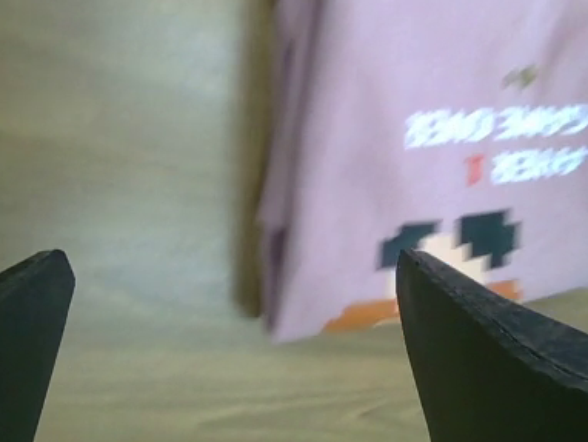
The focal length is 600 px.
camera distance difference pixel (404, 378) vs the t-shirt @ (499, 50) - 8.0 cm
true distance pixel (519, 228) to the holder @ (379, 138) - not in the image
